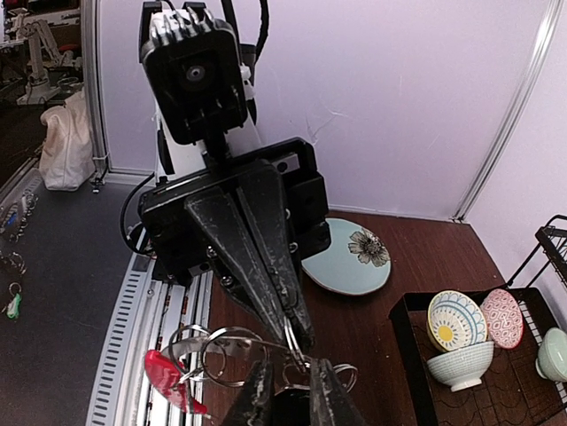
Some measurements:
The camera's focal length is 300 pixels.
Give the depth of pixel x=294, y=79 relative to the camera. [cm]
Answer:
approximately 58.5 cm
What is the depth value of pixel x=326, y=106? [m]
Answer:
approximately 0.625 m
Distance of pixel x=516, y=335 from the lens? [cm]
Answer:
approximately 41.8 cm
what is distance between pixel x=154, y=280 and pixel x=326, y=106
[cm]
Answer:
approximately 49.0 cm
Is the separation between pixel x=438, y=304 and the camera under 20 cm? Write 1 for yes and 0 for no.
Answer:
0
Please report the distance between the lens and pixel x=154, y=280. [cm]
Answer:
approximately 46.3 cm
